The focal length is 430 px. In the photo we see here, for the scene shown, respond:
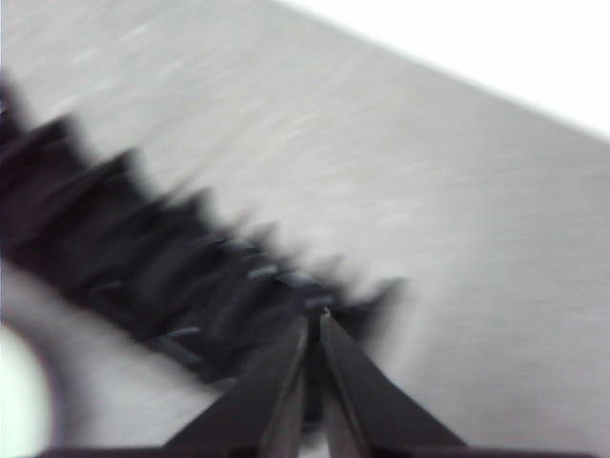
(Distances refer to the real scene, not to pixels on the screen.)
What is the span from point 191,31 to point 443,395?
56.4cm

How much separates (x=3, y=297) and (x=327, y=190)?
1.020 feet

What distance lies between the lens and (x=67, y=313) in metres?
0.35

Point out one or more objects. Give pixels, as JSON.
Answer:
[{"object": "rack", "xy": [144, 248]}]

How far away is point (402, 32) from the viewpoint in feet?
1.93

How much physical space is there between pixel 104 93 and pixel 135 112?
4.8cm

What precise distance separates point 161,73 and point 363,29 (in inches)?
11.23

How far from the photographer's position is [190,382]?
33.2cm

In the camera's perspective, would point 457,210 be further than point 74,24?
No

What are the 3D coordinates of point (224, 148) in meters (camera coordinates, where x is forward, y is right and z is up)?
(0.490, -0.100, 0.090)

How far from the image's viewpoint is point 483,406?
355 mm

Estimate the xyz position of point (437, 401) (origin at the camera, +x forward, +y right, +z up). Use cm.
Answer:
(35.3, 10.2, -14.2)

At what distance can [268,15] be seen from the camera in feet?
2.18

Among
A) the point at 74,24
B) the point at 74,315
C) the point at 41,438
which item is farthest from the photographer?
the point at 74,24

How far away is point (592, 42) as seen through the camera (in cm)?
49.6

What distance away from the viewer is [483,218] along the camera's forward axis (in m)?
0.48

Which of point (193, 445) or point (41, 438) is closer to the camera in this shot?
point (193, 445)

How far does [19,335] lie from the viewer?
335mm
